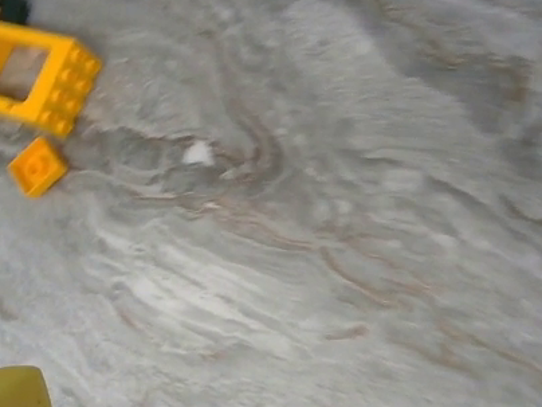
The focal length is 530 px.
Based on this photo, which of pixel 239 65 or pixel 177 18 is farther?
pixel 177 18

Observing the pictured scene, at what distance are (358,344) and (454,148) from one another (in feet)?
0.40

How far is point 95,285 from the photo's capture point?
344mm

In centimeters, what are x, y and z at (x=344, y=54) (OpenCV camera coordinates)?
(4.7, -9.6, 33.3)

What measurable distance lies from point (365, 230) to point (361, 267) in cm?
2.2

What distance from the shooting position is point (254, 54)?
35.4 centimetres

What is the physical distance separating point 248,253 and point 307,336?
6.1cm

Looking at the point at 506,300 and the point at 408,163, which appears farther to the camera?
the point at 408,163

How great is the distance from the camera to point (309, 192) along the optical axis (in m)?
0.32

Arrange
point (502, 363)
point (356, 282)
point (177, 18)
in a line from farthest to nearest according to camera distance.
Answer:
point (177, 18)
point (356, 282)
point (502, 363)

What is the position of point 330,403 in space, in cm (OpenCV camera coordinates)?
(3.2, 10.6, 28.0)

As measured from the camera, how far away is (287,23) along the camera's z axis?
353 mm

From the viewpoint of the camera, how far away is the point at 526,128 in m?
0.28

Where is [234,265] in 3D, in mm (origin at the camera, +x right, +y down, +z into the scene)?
(-22, 37, 319)

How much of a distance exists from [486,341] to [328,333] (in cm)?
8.3

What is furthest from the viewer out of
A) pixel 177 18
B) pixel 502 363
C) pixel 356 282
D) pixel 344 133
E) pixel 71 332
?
pixel 177 18

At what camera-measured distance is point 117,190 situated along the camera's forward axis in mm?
359

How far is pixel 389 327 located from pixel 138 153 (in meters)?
0.20

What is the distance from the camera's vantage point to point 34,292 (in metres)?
0.36

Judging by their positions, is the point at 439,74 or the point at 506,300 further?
the point at 439,74

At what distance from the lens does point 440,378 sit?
26.6 cm

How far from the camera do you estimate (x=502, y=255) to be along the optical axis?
0.892ft

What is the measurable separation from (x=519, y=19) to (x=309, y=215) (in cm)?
17.3
